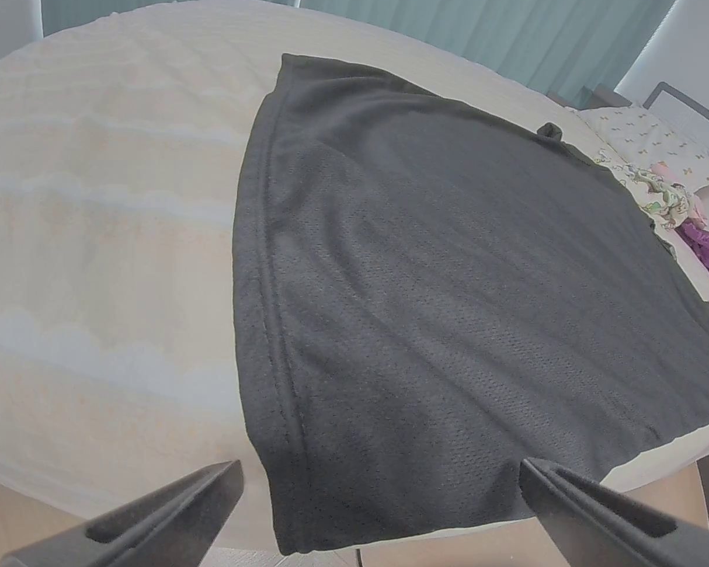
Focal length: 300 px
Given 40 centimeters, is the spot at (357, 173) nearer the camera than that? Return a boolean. True
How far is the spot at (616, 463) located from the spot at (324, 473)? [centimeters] About 14.8 centimeters
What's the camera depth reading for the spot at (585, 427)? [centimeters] About 10.9 centimeters
